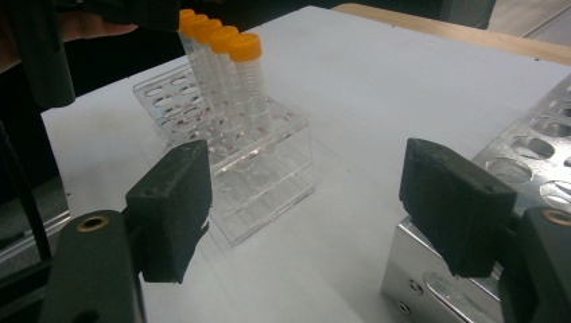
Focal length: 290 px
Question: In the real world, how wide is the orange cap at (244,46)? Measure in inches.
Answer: 0.8 inches

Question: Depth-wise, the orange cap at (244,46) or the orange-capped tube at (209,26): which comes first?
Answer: the orange cap

